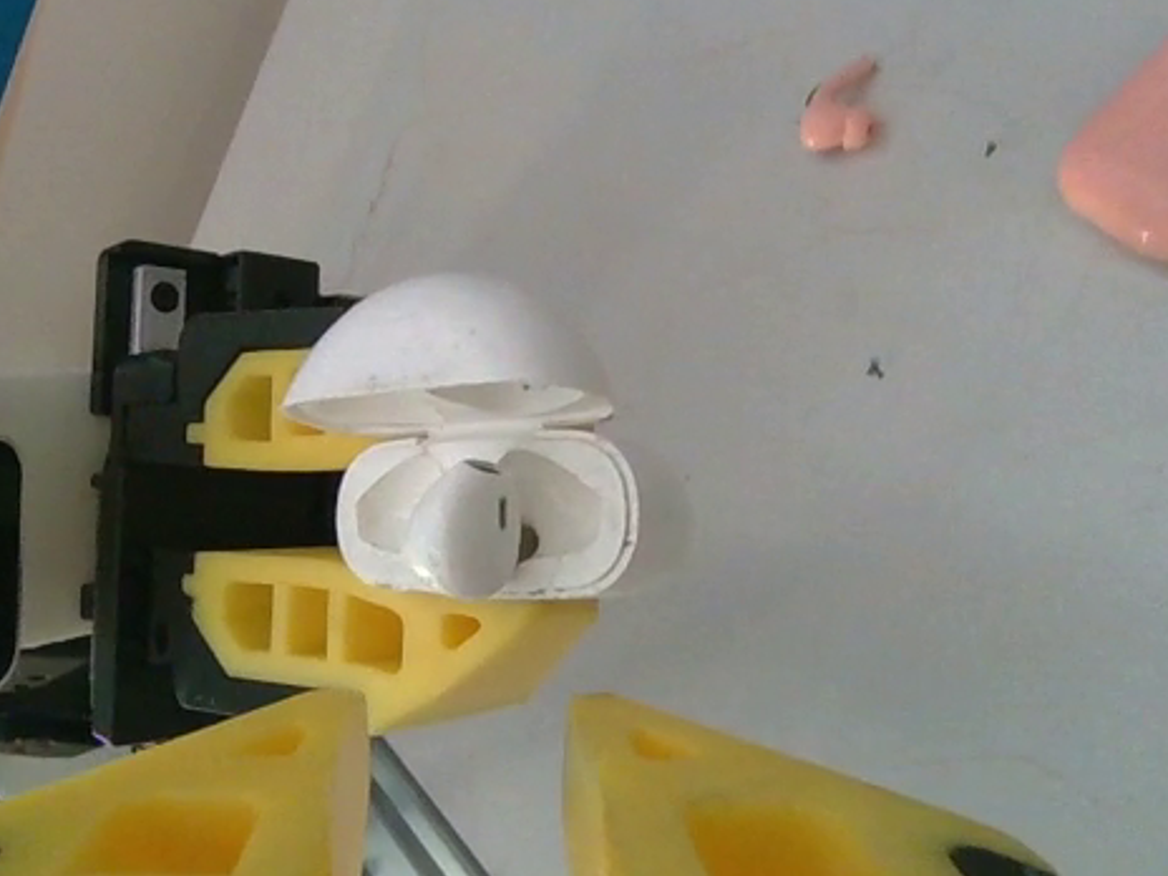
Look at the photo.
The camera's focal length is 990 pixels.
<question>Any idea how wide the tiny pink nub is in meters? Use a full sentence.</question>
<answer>A grasp on the tiny pink nub requires a jaw opening of about 0.019 meters.</answer>
